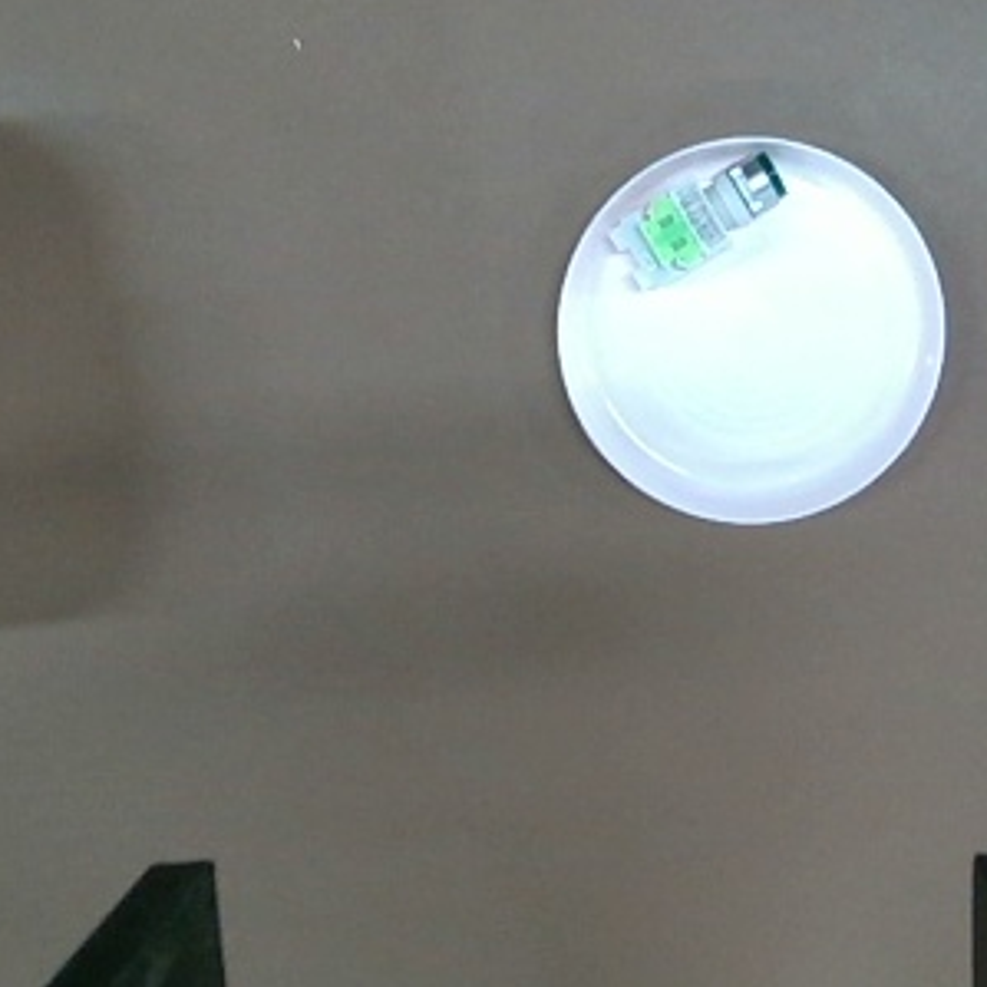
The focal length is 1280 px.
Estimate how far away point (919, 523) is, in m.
0.635
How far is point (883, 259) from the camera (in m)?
0.615
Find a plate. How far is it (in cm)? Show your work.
Pixel: (757, 387)
Edges: (559, 331), (942, 331)
Size in the image = 942 − 559 = 383 px
Real size ≈ 18.4 cm
Depth = focal length × real size ÷ size in the image = 1280 × 18.4 ÷ 383 = 61.5 cm
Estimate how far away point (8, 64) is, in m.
0.628
